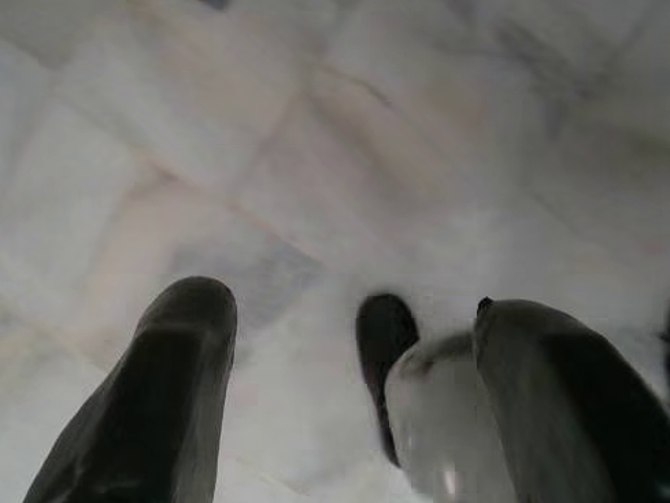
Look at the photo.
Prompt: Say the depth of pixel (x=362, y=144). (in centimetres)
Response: About 66.2 centimetres

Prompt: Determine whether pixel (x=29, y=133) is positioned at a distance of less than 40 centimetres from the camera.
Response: Nope

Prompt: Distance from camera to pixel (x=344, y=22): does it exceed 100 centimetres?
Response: Nope

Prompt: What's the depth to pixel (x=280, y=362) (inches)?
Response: About 26.0 inches

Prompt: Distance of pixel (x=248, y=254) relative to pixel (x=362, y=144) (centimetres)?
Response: About 18.8 centimetres

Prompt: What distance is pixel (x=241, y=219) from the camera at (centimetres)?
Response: About 66.7 centimetres

